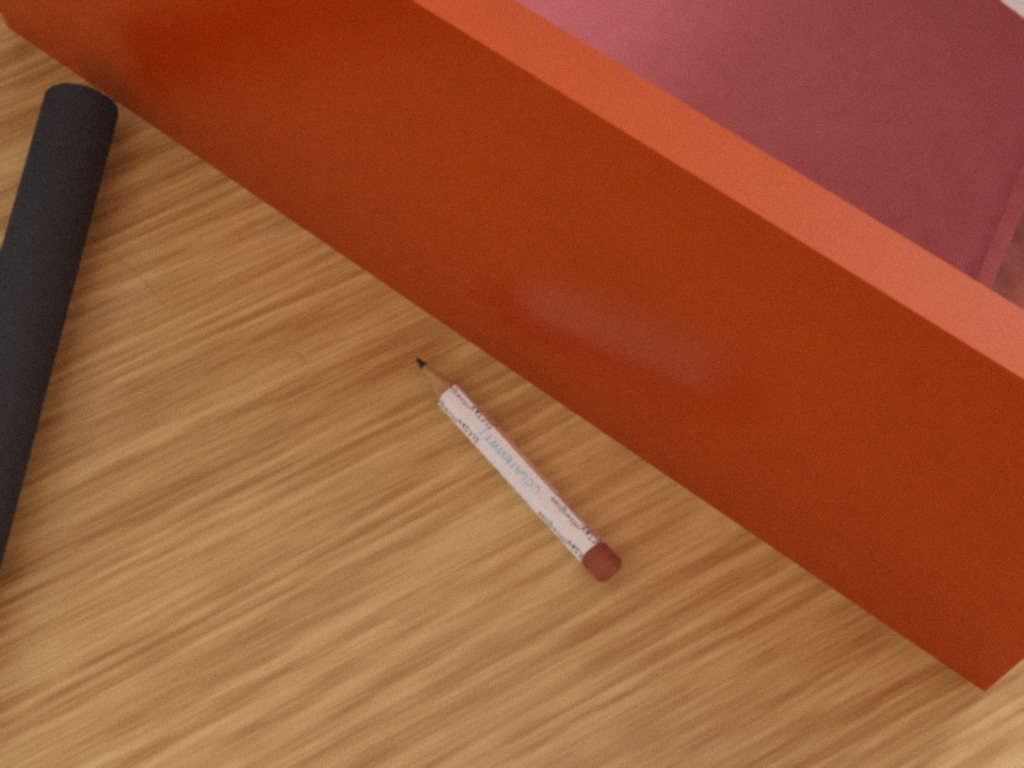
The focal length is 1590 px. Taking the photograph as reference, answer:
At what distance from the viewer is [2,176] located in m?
0.543

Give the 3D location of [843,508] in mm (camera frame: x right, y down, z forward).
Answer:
(90, 34, 431)

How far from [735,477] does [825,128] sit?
14.5cm

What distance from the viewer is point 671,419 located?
1.506ft

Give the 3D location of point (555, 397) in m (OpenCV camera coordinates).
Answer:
(0.014, 0.004, 0.506)

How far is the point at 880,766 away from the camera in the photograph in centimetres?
46.0

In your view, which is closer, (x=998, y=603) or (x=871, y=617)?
(x=998, y=603)

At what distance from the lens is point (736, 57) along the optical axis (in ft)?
1.815

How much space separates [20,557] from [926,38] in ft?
1.149

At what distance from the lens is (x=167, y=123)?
0.539m

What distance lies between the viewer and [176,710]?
46.8 centimetres

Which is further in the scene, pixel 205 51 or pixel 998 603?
pixel 205 51

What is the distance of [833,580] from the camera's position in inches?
18.75

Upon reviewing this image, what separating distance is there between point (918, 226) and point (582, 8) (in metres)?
0.141

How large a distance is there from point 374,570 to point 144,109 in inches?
7.15

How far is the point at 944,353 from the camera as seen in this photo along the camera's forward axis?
0.336 m

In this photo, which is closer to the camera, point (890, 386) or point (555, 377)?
point (890, 386)
